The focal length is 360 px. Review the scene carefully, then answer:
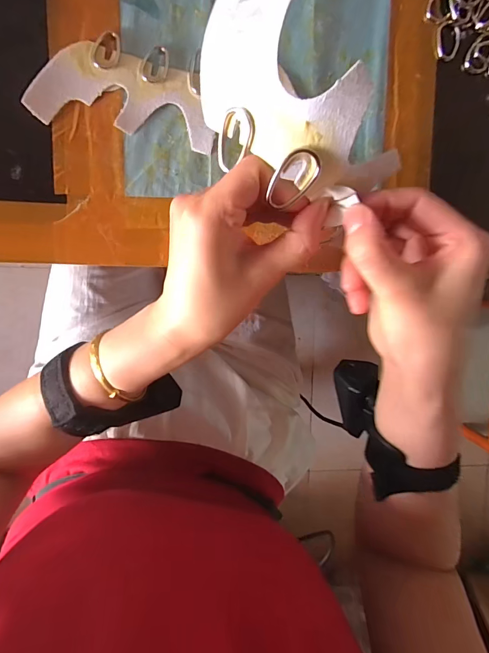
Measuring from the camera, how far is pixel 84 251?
0.26 metres

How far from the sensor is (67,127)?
0.25 meters

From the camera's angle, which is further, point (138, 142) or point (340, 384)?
point (340, 384)

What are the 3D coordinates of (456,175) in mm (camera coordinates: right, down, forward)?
(338, -243, 567)

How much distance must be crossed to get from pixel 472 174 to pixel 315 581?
58.2cm

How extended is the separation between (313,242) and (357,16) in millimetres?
211

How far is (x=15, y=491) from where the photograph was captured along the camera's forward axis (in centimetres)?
27.9

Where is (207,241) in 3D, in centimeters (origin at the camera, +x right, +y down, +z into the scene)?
(-1.9, -4.3, 17.7)

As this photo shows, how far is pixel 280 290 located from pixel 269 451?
0.21m

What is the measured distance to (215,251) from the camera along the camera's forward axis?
0.18 m

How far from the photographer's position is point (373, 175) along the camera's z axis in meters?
0.19

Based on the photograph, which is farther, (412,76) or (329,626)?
(412,76)

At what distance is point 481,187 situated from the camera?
1.752 ft

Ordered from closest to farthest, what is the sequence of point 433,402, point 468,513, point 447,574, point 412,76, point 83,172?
point 433,402 → point 83,172 → point 412,76 → point 447,574 → point 468,513

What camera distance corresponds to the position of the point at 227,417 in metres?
0.41

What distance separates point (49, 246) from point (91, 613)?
22.3 centimetres

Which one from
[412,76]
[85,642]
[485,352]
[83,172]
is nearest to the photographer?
[85,642]

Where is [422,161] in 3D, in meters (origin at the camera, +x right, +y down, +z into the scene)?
(0.144, -0.135, 0.287)

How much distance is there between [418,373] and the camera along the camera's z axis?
0.672 feet

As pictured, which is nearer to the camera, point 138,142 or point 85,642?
point 85,642

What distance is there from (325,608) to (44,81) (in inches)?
15.57

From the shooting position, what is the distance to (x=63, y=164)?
0.25 m

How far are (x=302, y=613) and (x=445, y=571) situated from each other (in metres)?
0.15
